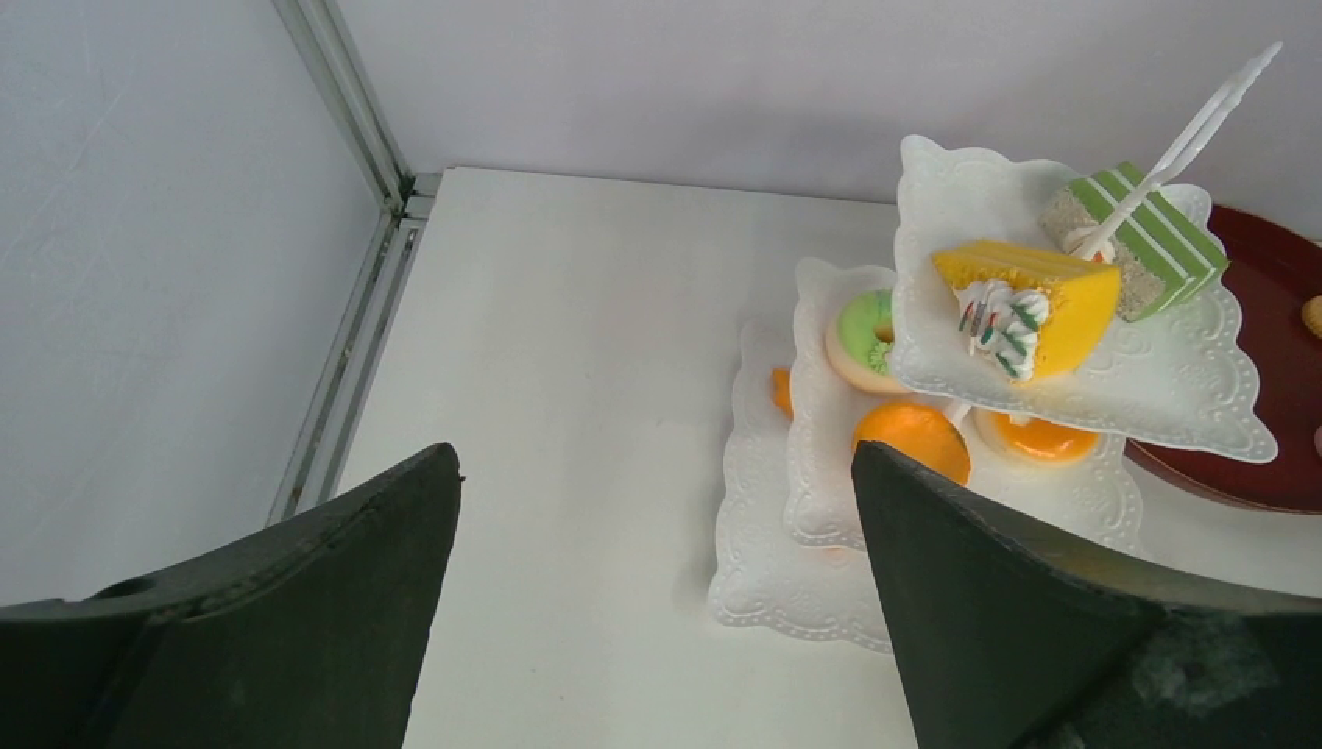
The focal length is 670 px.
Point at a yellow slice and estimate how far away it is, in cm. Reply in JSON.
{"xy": [1076, 281], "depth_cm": 24.1}
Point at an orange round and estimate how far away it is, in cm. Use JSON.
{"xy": [906, 425], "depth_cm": 36.6}
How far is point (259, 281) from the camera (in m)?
0.509
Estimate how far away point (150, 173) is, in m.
0.397
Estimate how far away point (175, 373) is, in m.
0.435
